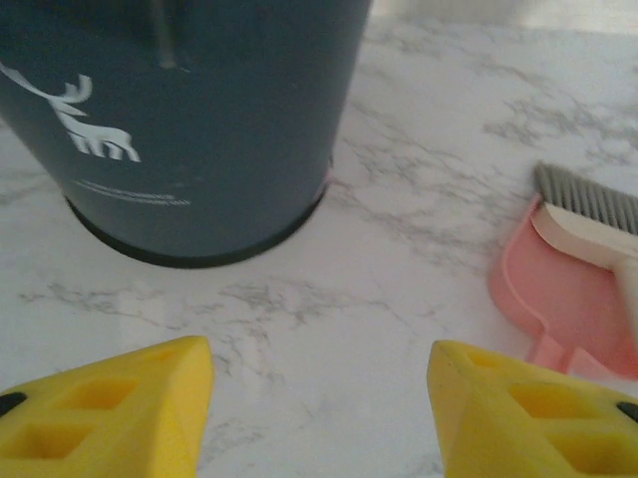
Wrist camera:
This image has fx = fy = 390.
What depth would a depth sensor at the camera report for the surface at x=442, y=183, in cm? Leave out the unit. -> 37.2
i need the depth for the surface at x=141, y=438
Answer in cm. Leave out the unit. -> 6.3
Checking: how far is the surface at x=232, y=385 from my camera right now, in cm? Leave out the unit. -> 27.3
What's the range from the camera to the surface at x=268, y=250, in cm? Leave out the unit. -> 31.8
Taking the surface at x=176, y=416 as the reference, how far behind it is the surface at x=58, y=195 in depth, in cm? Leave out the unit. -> 23.6
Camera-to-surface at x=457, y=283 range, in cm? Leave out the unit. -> 33.0
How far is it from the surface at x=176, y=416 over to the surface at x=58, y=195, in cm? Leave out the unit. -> 30.6
